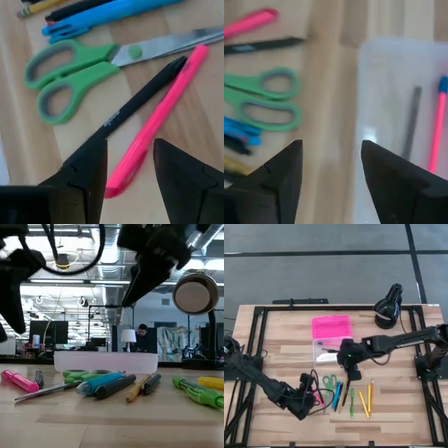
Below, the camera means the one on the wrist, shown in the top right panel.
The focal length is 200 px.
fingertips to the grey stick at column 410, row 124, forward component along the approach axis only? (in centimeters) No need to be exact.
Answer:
13 cm
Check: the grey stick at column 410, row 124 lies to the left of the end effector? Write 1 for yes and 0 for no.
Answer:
0
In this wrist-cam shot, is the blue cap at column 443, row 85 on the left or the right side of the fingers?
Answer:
right
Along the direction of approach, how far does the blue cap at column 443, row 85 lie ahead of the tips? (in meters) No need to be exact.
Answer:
0.15 m
